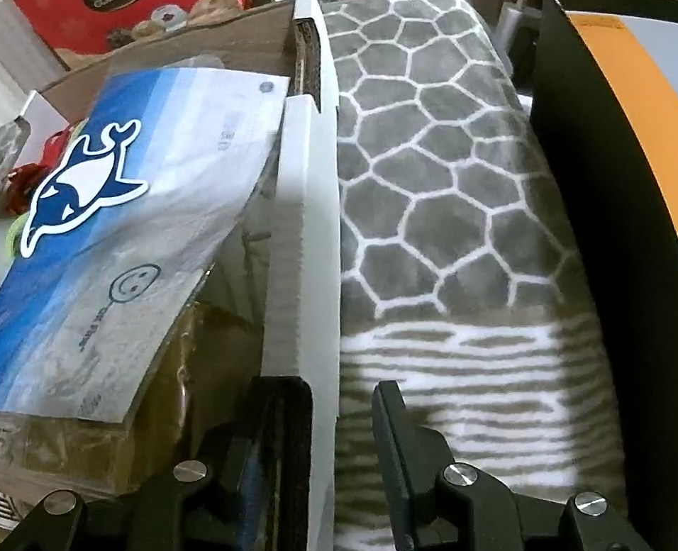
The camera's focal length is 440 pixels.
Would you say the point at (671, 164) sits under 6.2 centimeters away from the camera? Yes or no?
No
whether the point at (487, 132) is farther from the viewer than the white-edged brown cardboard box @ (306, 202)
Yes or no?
Yes
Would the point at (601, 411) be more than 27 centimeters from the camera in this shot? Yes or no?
No
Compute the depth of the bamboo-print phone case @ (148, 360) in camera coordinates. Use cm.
Bamboo-print phone case not visible
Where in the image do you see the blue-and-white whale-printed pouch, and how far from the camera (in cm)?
(120, 245), 12.8 centimeters
